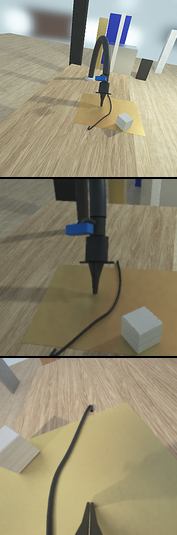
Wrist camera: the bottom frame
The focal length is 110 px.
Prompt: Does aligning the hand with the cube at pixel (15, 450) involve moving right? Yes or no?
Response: No

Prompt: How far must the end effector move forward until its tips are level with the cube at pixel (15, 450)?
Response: 1.4 inches

